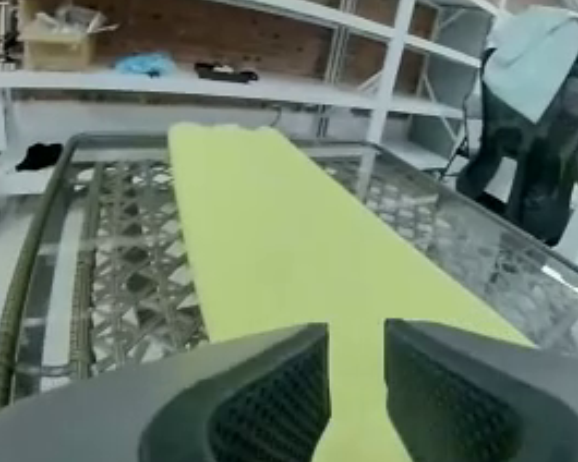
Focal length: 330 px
Input: Where along the depth axis is the point at column 197, row 277, counting from the camera? No need to be exact.
Output: It's roughly 280 mm from the lens.
Input: Please report the distance between the lens and the point at column 90, row 356. No need to be exact.
Output: Maybe 220 mm.
Input: How far from the point at column 443, row 44 is the point at column 437, row 105? No need to be exact.
Output: Roughly 615 mm in a straight line.
Input: Depth ordering question: the point at column 539, row 205 in front of the point at column 275, row 219 relative to the camera?
Output: No.
Input: What depth would a depth sensor at the camera report for the point at column 443, row 44? No need to be exact.
Output: Its depth is about 2220 mm.
Input: Can you see whether the point at column 518, row 201 or the point at column 437, row 105 is farther from the camera?
Output: The more distant is the point at column 437, row 105.
Input: How far do you reckon the point at column 275, row 219 is from the point at column 197, row 277? No need to be exact.
Output: About 123 mm apart.
